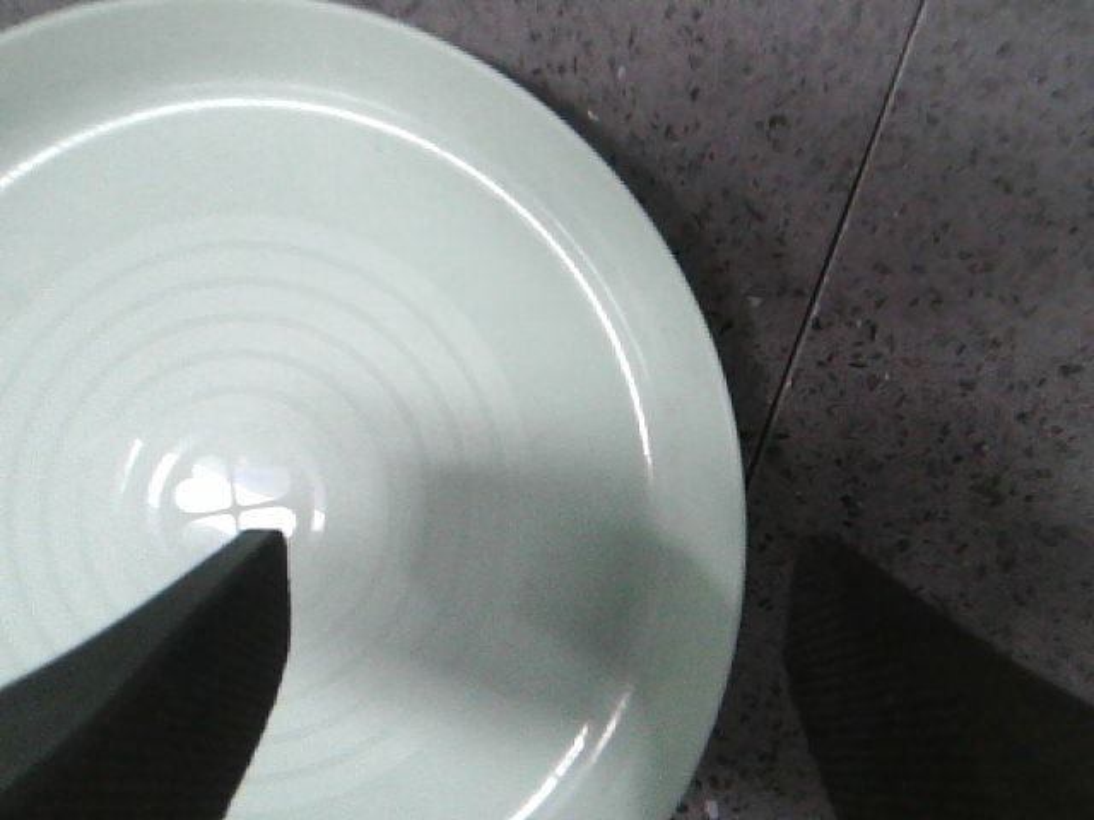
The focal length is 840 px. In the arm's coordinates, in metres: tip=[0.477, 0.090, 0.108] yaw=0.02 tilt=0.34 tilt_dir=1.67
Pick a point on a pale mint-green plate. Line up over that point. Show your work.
Pale mint-green plate: at (332, 298)
Going straight down, the gripper lands at: (544, 526)
Gap right in the image ≈ -0.044 m
Gap up in the image ≈ 0.045 m
Image right, in the arm's axes = (cos(yaw), sin(yaw)) = (cos(0.02), sin(0.02)) = (1.000, 0.020)
Image up, in the arm's axes = (-sin(yaw), cos(yaw)) = (-0.020, 1.000)
Move = gap right × image right + gap up × image up = -0.044 × (1.000, 0.020) + 0.045 × (-0.020, 1.000) = (-0.045, 0.044) m
Target = tip + move = (0.477, 0.090) + (-0.045, 0.044) = (0.432, 0.134) m
Distance to move = √((-0.045)² + 0.044²) = 0.063 m
Already lined up (within 0.02 m)? 0.063 ≥ 0.02, so no
